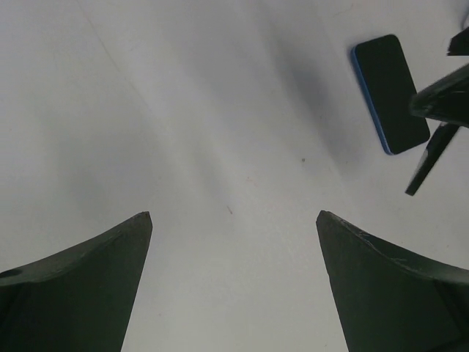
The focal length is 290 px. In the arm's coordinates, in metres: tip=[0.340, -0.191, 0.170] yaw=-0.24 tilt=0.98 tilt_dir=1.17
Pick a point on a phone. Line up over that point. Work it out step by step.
Phone: at (378, 59)
Spot straight below the gripper: (201, 206)
Error right in the image ≈ 0.222 m
Error up in the image ≈ 0.183 m
Image right, in the arm's axes = (cos(yaw), sin(yaw)) = (cos(-0.24), sin(-0.24)) = (0.971, -0.238)
Image up, in the arm's axes = (-sin(yaw), cos(yaw)) = (0.238, 0.971)
Move = error right × image right + error up × image up = 0.222 × (0.971, -0.238) + 0.183 × (0.238, 0.971) = (0.259, 0.125) m
New position = tip + move = (0.340, -0.191) + (0.259, 0.125) = (0.599, -0.066) m
Distance to move = √(0.259² + 0.125²) = 0.288 m
Lined up already (within 0.02 m)? 0.288 ≥ 0.02, so no
